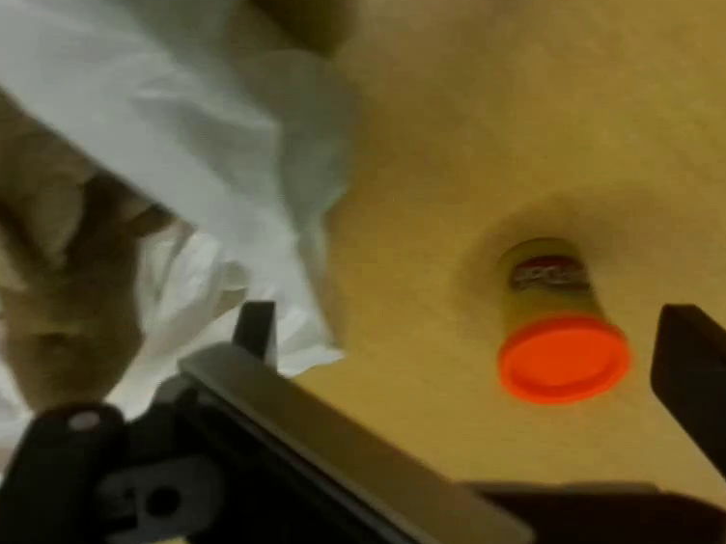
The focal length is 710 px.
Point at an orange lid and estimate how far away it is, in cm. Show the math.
Position in the image: (565, 358)
Opposite edges: (499, 359), (629, 359)
Size in pixels = 629 - 499 = 130 px
Real size ≈ 4.9 cm
Depth = focal length × real size / size in pixels = 710 × 4.9 / 130 = 26.8 cm
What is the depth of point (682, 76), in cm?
25.0
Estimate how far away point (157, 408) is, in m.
0.116
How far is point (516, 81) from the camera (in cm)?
25.3
